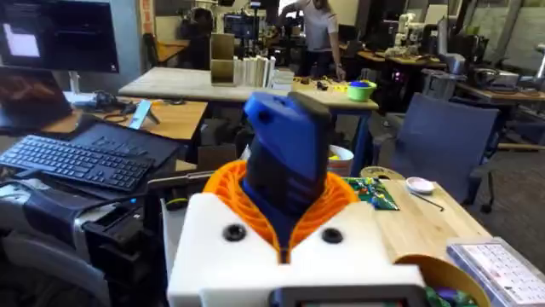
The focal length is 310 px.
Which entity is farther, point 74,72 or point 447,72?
point 447,72

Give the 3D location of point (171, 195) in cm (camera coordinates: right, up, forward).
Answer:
(-9.9, -4.4, 29.8)

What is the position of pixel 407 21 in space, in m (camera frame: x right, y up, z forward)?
(2.214, 2.146, 5.242)

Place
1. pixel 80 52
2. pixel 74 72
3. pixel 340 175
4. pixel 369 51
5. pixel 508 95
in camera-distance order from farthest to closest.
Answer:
pixel 369 51 → pixel 508 95 → pixel 74 72 → pixel 80 52 → pixel 340 175

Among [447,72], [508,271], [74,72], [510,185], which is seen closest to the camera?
[508,271]

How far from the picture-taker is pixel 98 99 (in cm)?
167.5

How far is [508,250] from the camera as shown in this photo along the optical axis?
671mm

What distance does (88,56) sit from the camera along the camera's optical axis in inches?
58.10

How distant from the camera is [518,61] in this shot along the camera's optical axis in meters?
4.729

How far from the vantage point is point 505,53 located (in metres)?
4.892

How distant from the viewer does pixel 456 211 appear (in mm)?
846

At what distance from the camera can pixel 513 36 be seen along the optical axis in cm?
480.7

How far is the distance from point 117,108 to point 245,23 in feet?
9.750

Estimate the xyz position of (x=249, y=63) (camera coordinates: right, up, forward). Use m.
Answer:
(-0.202, 0.650, 2.362)

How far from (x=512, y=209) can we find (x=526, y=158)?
4.990 ft

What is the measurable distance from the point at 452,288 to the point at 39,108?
171.3cm

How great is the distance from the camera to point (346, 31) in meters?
5.573

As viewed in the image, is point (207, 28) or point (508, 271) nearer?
point (508, 271)

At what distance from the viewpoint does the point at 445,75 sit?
4.093 meters

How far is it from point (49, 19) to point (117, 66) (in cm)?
32.9

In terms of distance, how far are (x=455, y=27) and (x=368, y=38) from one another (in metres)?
1.466

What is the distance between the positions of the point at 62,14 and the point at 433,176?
1.995 m
